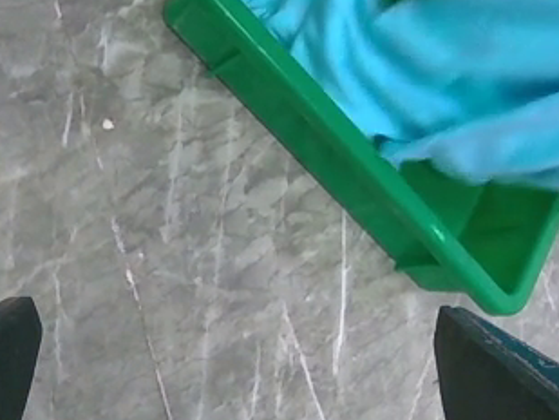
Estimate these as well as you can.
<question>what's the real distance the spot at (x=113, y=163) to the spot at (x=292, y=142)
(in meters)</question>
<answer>Approximately 0.09 m</answer>
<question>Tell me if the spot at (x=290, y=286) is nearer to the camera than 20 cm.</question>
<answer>Nope</answer>
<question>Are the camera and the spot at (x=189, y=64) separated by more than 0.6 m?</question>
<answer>Nope</answer>
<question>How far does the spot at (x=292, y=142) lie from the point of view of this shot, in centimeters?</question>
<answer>Approximately 37 cm</answer>
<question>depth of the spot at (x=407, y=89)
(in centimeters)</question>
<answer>Approximately 34 cm</answer>
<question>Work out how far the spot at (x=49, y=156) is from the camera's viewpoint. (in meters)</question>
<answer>Approximately 0.31 m</answer>
